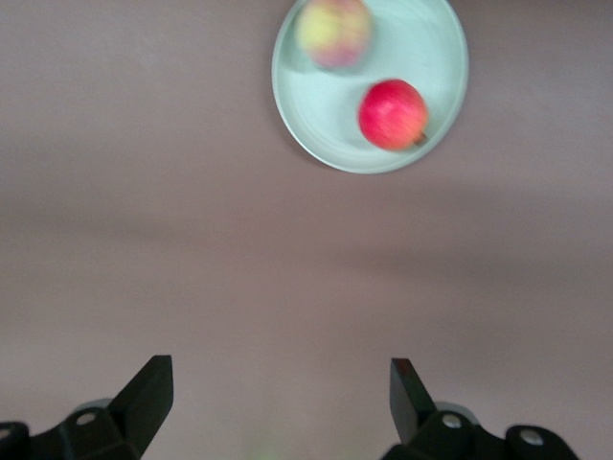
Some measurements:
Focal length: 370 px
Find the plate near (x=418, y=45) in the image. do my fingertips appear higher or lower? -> lower
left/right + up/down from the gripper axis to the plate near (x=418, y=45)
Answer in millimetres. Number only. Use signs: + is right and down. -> (145, -249)
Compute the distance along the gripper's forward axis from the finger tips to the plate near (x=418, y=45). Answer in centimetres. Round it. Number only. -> 31
